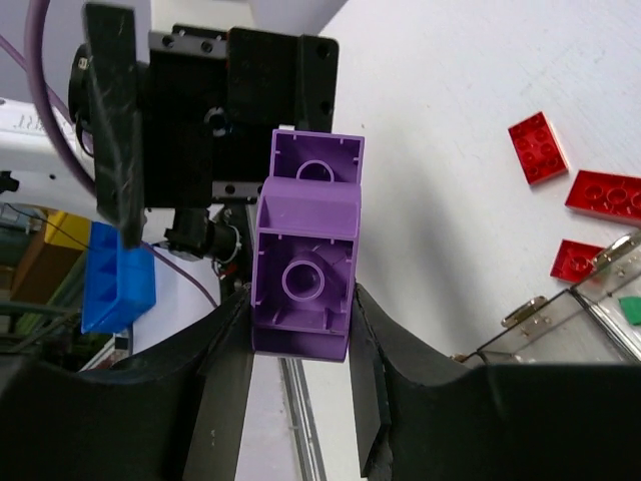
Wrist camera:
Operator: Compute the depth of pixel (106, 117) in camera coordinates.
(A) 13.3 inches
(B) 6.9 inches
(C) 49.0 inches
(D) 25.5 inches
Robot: (B) 6.9 inches
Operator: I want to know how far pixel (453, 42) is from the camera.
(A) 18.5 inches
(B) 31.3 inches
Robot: (A) 18.5 inches
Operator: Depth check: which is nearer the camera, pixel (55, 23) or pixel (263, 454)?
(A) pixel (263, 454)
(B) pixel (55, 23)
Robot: (A) pixel (263, 454)
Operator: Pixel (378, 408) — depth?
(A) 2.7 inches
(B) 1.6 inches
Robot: (A) 2.7 inches
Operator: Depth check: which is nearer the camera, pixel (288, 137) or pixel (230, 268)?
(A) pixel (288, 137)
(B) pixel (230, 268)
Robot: (A) pixel (288, 137)
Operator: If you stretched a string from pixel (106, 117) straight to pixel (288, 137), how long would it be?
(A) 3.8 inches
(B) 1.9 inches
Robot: (A) 3.8 inches
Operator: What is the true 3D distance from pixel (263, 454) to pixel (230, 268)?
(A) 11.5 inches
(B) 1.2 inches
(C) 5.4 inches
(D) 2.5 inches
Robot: (A) 11.5 inches
